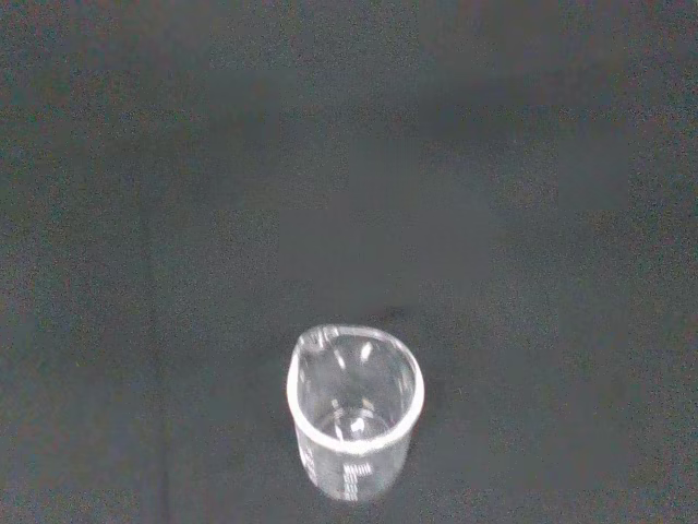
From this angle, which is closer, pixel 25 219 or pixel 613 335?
pixel 613 335

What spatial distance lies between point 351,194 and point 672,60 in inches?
11.01

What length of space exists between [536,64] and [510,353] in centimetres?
25.3

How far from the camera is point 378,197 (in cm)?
42.8

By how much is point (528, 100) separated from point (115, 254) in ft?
0.992

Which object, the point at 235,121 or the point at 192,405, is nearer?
the point at 192,405

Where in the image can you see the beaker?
(354,409)

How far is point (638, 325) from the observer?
37.1cm

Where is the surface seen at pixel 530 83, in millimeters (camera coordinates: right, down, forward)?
(132, -133, 494)

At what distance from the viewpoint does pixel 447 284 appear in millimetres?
387

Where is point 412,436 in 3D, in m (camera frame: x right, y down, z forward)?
(0.030, 0.086, 0.332)

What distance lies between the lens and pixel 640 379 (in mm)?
352

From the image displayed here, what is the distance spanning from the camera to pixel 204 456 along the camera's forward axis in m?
0.326

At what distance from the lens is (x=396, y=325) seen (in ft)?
1.216

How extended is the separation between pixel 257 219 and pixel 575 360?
20.3 centimetres

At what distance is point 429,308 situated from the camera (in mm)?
377

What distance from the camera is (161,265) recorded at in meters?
0.394

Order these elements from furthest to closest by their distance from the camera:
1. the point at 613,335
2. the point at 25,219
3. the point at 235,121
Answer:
the point at 235,121 → the point at 25,219 → the point at 613,335
